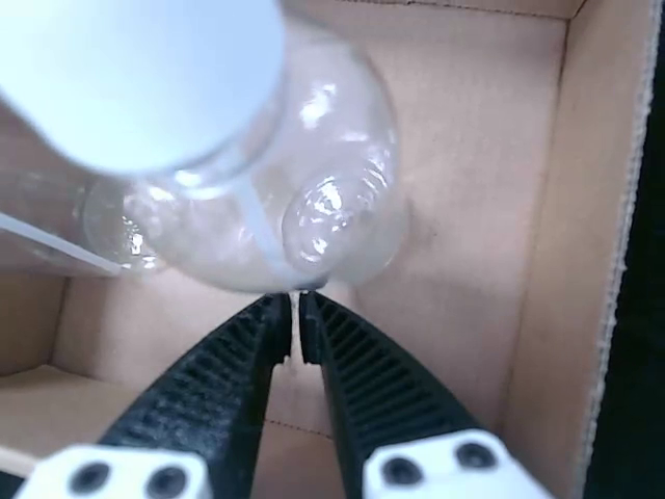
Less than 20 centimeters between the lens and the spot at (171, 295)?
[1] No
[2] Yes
2
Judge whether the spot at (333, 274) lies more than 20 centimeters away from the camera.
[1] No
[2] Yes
1
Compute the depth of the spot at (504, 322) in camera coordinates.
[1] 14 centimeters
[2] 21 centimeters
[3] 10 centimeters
1
